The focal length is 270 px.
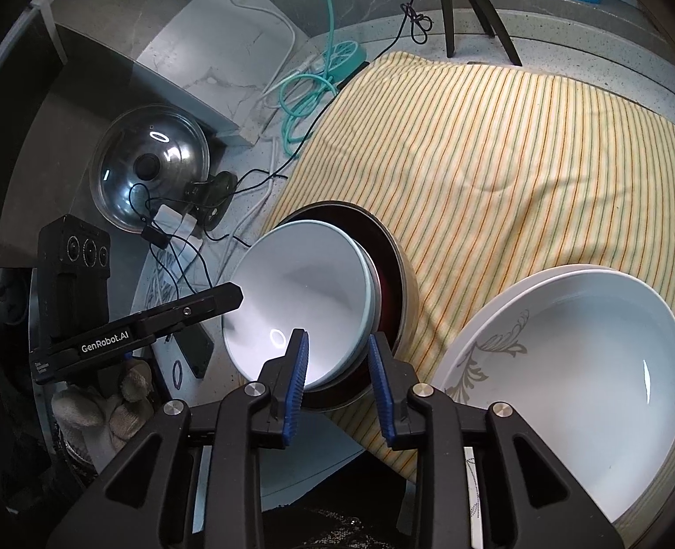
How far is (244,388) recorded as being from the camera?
0.257 feet

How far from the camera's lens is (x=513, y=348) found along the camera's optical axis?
129 mm

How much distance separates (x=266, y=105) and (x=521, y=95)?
47.6 centimetres

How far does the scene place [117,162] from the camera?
0.43m

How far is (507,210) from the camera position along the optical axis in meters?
0.18

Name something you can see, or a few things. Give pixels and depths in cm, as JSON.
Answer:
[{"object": "striped cloth", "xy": [488, 168], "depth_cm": 19.2}]

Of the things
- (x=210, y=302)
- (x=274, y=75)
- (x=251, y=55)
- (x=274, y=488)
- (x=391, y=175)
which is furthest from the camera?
(x=274, y=488)

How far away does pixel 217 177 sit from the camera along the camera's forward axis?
51.1 centimetres

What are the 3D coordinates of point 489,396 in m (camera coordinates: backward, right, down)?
(-0.132, 0.091, 0.074)

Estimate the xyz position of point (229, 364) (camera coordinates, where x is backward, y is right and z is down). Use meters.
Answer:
(-0.364, -0.161, 0.135)

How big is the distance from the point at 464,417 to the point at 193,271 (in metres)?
0.53

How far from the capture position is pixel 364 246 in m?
0.17

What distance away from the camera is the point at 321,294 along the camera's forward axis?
182 mm

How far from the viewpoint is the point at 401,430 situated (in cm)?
6.7

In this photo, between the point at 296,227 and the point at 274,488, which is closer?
the point at 296,227

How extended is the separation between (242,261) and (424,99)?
0.26 meters

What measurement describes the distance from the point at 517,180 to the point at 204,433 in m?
0.25

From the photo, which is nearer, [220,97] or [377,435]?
[377,435]
